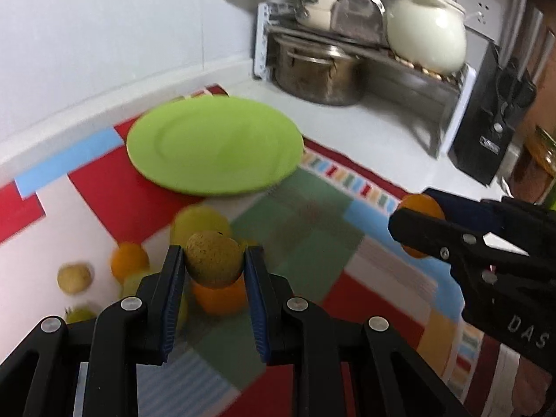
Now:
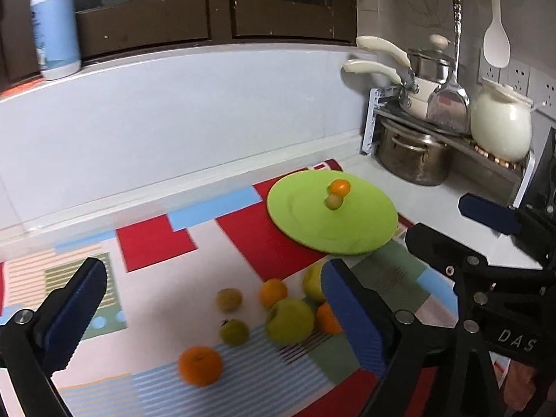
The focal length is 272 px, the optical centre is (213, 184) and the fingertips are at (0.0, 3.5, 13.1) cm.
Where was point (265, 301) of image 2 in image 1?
[117, 273]
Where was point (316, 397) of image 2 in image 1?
[216, 411]
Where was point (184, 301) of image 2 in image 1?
[32, 286]
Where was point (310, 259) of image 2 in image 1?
[184, 208]
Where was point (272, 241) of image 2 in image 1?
[135, 193]
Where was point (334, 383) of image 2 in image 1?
[237, 388]
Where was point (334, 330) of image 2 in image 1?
[220, 312]
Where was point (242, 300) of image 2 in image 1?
[93, 275]
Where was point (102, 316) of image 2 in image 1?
out of view
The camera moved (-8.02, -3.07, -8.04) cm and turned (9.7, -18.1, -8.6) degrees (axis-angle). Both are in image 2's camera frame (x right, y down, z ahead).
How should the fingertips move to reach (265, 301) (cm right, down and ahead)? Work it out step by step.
In image 1: (117, 273)
Lens distortion: too large to triangulate
Estimated depth ≈ 27.3 cm
Right of the camera ≈ 5.7 cm
Down from the camera ≈ 12.8 cm
Offset = (right, down, depth) - fingertips = (5.7, 12.8, 27.3) - (0.0, 3.5, 13.1) = (5.7, 9.3, 14.2) cm
Is that point where the fingertips would close? no
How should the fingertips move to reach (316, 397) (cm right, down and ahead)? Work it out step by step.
In image 1: (216, 411)
Lens distortion: too large to triangulate
Estimated depth ≈ 18.3 cm
Right of the camera ≈ 9.7 cm
Down from the camera ≈ 20.0 cm
Offset = (right, down, depth) - fingertips = (9.7, 20.0, 18.3) - (0.0, 3.5, 13.1) = (9.7, 16.5, 5.2) cm
Is that point where the fingertips would close? no
